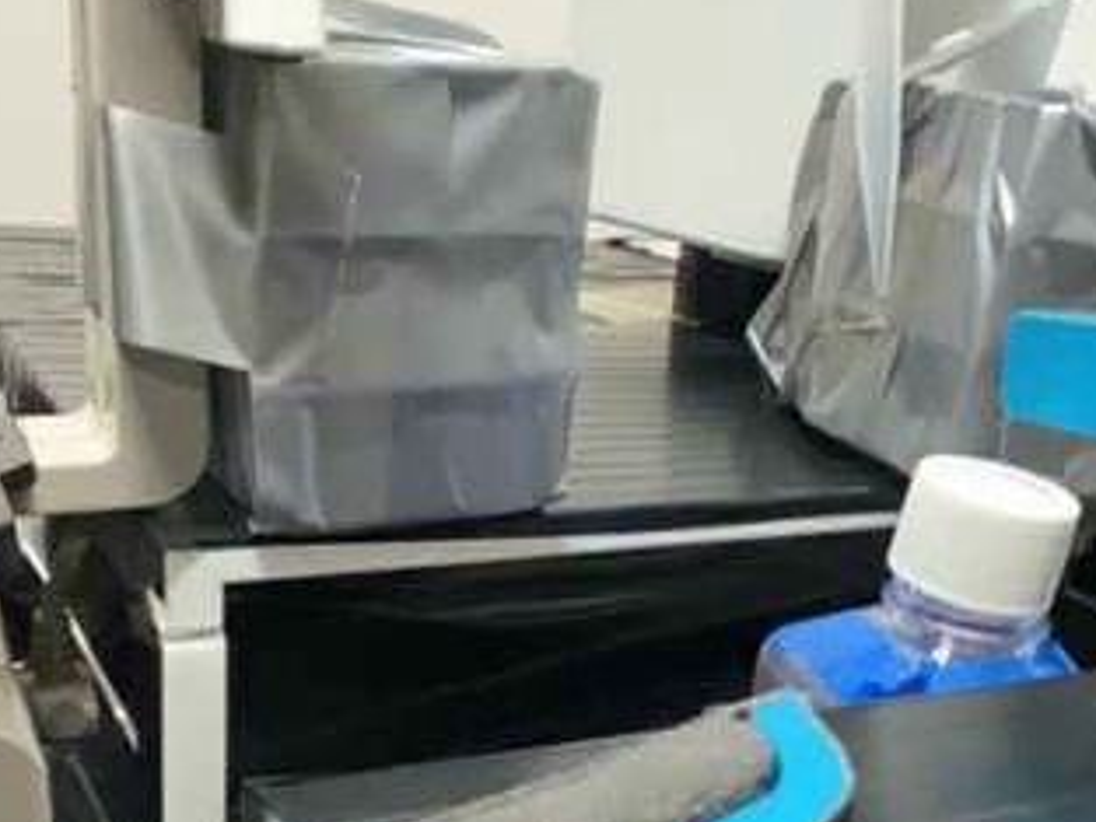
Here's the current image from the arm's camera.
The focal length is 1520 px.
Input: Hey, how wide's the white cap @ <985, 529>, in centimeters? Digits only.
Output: 3.7
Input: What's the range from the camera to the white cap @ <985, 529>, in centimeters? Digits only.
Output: 34.2
